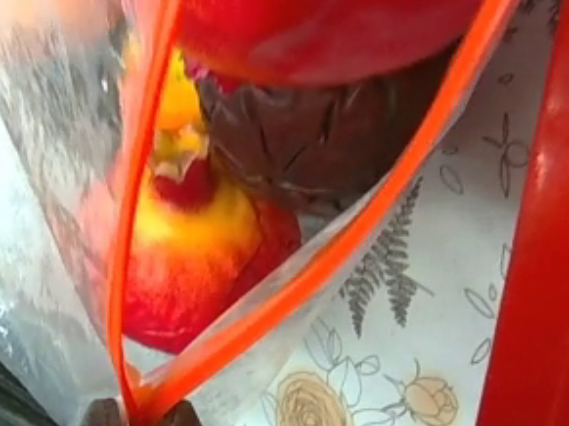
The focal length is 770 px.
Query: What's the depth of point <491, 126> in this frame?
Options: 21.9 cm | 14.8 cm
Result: 21.9 cm
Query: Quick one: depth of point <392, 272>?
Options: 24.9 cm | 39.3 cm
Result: 24.9 cm
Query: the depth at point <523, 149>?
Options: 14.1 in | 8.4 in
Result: 8.4 in
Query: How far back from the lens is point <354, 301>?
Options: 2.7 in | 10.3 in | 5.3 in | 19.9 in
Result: 10.3 in
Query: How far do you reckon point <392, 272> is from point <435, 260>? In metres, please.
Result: 0.017 m.
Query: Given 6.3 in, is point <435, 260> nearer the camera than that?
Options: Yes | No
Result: No
